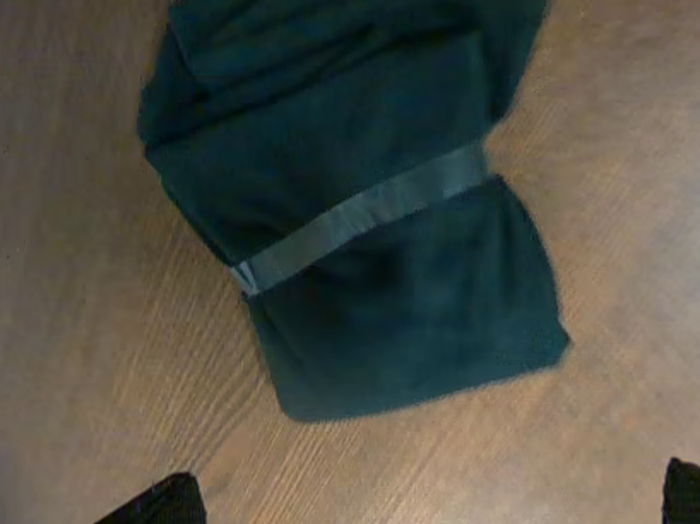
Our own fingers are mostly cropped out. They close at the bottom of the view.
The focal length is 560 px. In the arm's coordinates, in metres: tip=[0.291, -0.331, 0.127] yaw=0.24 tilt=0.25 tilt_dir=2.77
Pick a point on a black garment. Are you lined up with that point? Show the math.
Black garment: pixel (317, 89)
Spot straight below the gripper: (481, 297)
Offset right in the picture: about -0.062 m
Offset up in the picture: about 0.077 m
Picture right, in the arm's axes = (cos(yaw), sin(yaw)) = (cos(0.24), sin(0.24)) = (0.971, 0.238)
Picture up, in the arm's axes = (-sin(yaw), cos(yaw)) = (-0.238, 0.971)
Move = offset right * picture right + offset up * picture up = -0.062 * (0.971, 0.238) + 0.077 * (-0.238, 0.971) = (-0.079, 0.060) m
Goal = tip + move = (0.291, -0.331) + (-0.079, 0.060) = (0.212, -0.271) m
Length of the move = sqrt((-0.079)^2 + 0.060^2) = 0.099 m
Lined up (within 0.02 m)? 0.099 >= 0.02, so no
